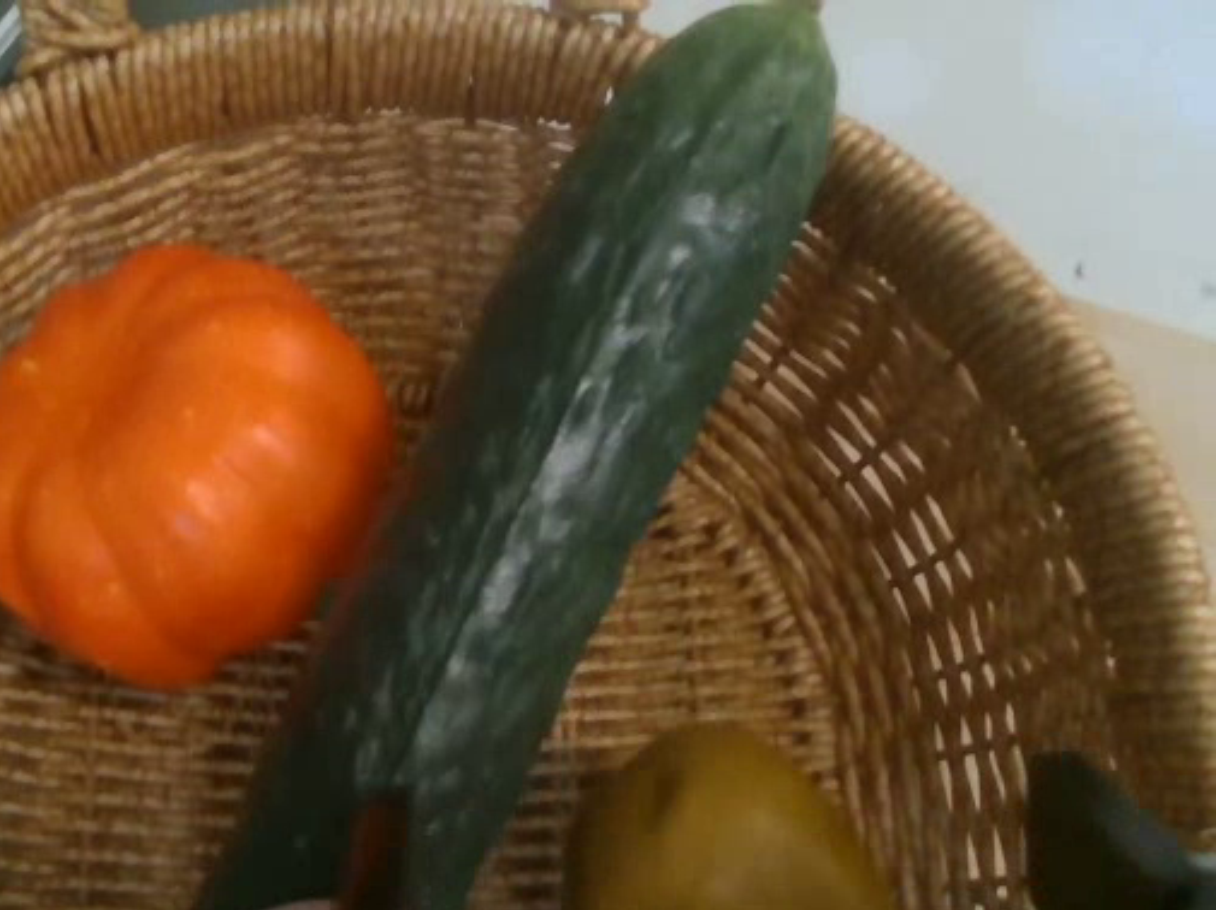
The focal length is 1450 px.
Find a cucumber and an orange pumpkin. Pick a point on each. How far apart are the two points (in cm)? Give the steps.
Cucumber: at (567, 485), depth ~ 21.0 cm
Orange pumpkin: at (169, 458), depth ~ 23.6 cm
Difference in the image plane ~ 6.3 cm
Depth difference = 23.6 - 21.0 = 2.6 cm
Straight-line distance = sqrt(difference in the image plane**2 + depth difference**2) = sqrt(6.3**2 + 2.6**2) = 6.8 cm
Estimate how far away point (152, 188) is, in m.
0.277
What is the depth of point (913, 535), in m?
0.270
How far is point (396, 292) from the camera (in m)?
0.300
